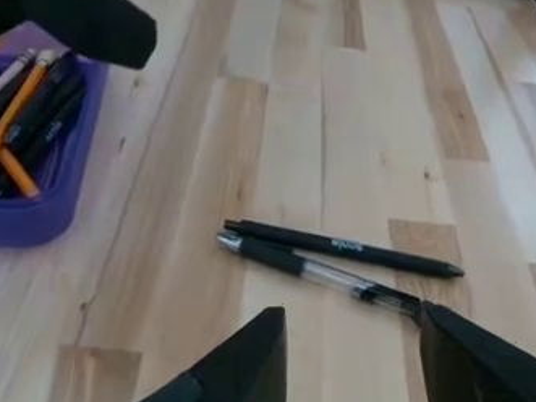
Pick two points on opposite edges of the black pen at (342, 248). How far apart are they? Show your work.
True size ≈ 14.5 cm
Edge pixels: (226, 224), (464, 273)
Size in the image = sqrt((464 - 226)^2 + (273 - 224)^2) = 243 px
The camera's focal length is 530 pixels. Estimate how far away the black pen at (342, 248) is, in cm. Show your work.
Depth = focal length * true size / size in the image = 530 * 14.5 / 243 = 31.6 cm
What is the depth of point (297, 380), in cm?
25.7
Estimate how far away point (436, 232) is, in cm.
34.4
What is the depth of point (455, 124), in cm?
43.7
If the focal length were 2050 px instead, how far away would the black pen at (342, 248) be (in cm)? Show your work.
Depth = focal length * true size / size in the image = 2050 * 14.5 / 243 = 122.3 cm
